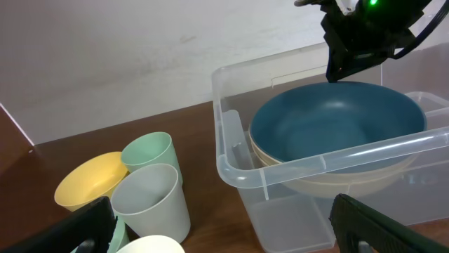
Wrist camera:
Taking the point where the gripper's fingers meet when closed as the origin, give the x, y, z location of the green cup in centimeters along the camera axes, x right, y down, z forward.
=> (-11.8, 0.4, 26.7)
